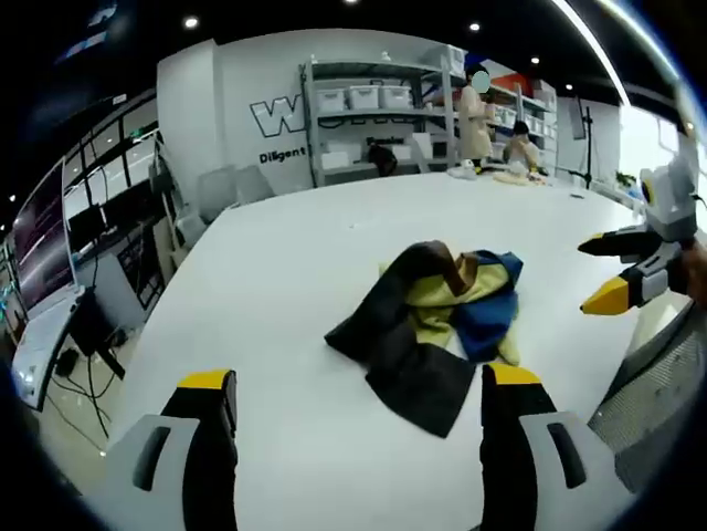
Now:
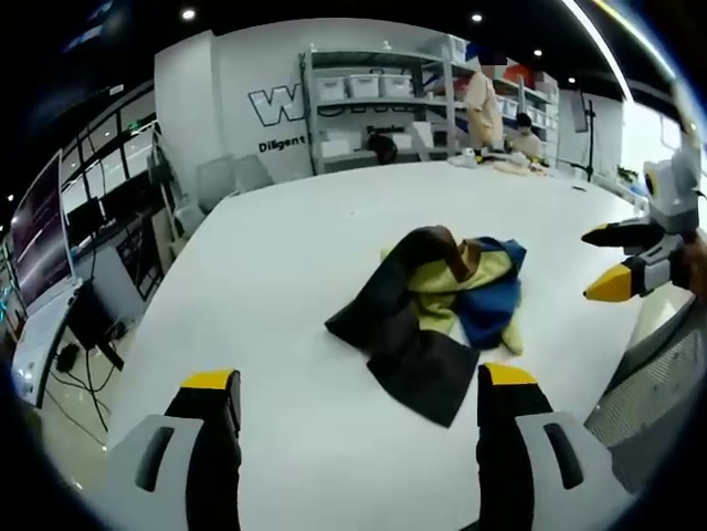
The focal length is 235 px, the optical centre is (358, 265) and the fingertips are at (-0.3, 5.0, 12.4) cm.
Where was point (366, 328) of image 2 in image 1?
[364, 342]
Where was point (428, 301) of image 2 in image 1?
[425, 315]
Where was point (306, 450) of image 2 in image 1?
[305, 459]
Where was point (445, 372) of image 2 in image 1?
[442, 384]
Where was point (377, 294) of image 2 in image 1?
[375, 308]
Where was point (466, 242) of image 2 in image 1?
[464, 256]
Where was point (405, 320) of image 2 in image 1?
[403, 333]
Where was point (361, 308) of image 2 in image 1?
[360, 321]
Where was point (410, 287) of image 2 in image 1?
[407, 301]
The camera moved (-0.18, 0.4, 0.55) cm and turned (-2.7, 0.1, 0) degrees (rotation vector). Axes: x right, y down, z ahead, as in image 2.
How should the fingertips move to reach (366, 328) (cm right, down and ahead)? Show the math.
Match in image 1: (364, 342)
Lens distortion: small
Without the rotation = (364, 342) rotated by (2.7, -0.1, 0) degrees = (364, 330)
Parallax in x = 364 − 366 = -2 px, too small to triangulate
Estimated depth ≈ 23.1 cm
Right of the camera = (x − centre x) × depth ÷ focal length = (366 − 358) × 23.1 ÷ 235 = 0.8 cm
Down from the camera = (y − centre y) × depth ÷ focal length = (328 − 265) × 23.1 ÷ 235 = 6.2 cm
From the fingertips = (right, down, depth) − fingertips = (0.8, 6.2, 23.1) − (-0.3, 5.0, 12.4) = (1.1, 1.2, 10.7) cm
Would the fingertips close on that exact spot? no
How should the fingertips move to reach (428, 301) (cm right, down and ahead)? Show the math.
Match in image 1: (425, 315)
Lens distortion: small
Without the rotation = (425, 315) rotated by (2.7, -0.1, 0) degrees = (424, 304)
Parallax in x = 424 − 428 = -4 px, too small to triangulate
Estimated depth ≈ 25.9 cm
Right of the camera ≈ 8.0 cm
Down from the camera ≈ 4.1 cm
From the fingertips = (right, down, depth) − fingertips = (8.0, 4.1, 25.9) − (-0.3, 5.0, 12.4) = (8.3, -0.9, 13.5) cm
Would the fingertips close on that exact spot? no
